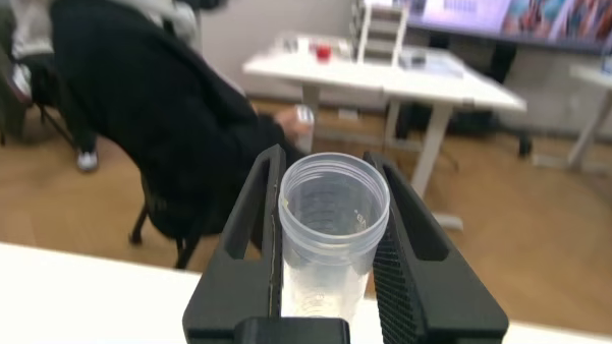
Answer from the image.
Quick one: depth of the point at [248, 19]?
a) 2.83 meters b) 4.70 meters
a
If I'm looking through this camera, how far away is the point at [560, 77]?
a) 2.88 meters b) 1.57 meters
a
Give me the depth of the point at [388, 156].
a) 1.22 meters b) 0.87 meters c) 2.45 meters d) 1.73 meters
c
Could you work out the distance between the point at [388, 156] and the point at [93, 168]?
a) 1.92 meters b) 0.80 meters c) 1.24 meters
a
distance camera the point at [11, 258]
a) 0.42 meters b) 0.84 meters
a
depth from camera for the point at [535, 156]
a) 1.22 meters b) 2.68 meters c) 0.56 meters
b
